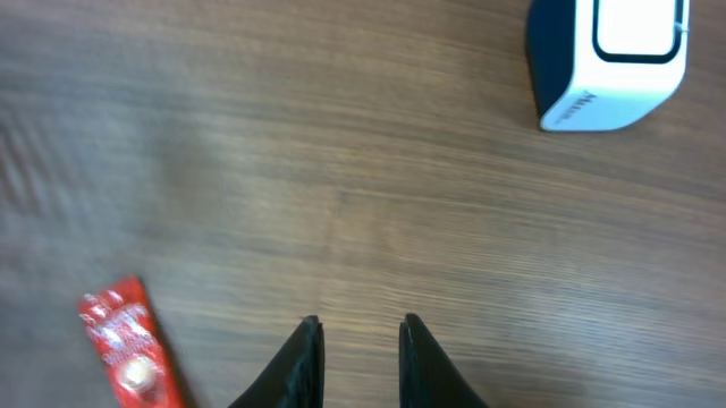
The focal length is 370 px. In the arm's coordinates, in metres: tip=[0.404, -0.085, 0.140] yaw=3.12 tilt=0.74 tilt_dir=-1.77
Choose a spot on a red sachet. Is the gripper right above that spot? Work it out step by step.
Red sachet: at (115, 311)
Spot straight below the gripper: (325, 317)
Gap right in the picture ≈ -0.124 m
Gap up in the picture ≈ 0.002 m
Picture right, in the arm's axes = (cos(yaw), sin(yaw)) = (cos(3.12), sin(3.12)) = (-1.000, 0.022)
Picture up, in the arm's axes = (-sin(yaw), cos(yaw)) = (-0.022, -1.000)
Move = gap right · picture right + gap up · picture up = -0.124 · (-1.000, 0.022) + 0.002 · (-0.022, -1.000) = (0.124, -0.005) m
Goal = tip + move = (0.404, -0.085) + (0.124, -0.005) = (0.528, -0.090) m
Distance to move = √(0.124² + (-0.005)²) = 0.124 m
Lined up (within 0.02 m)? 0.124 ≥ 0.02, so no
